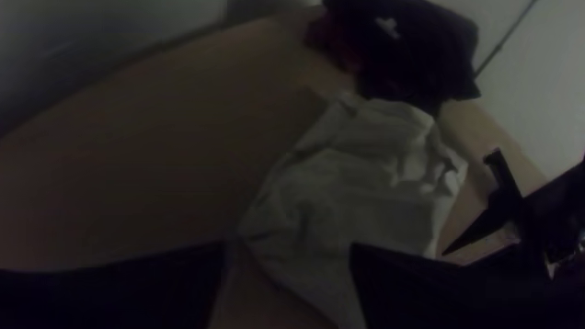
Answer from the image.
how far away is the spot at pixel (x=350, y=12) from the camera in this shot 45.8 cm from the camera.
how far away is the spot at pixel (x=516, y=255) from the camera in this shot 24.5 cm from the camera.
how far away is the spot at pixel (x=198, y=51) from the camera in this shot 45.6 cm from the camera.
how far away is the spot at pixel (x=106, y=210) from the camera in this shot 28.1 cm from the camera.
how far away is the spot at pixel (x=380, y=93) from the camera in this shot 51.2 cm from the camera.
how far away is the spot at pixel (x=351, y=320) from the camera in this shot 29.3 cm from the camera.
